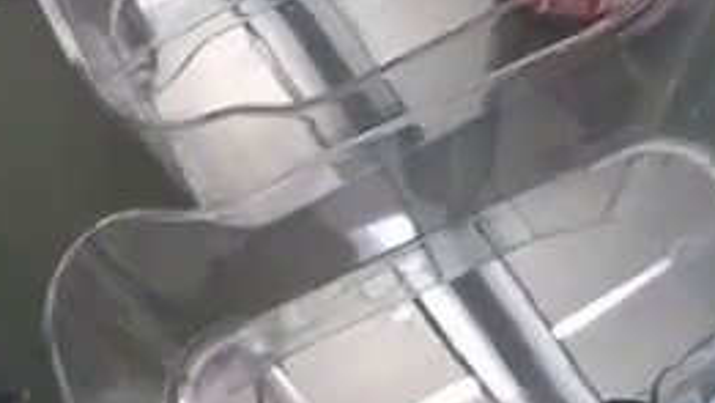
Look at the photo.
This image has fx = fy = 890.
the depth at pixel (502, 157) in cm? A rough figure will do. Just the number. 35
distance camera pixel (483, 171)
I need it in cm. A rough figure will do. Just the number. 35
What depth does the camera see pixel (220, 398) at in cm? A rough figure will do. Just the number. 34
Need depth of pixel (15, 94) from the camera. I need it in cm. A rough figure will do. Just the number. 40
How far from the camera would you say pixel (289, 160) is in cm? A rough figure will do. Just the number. 38
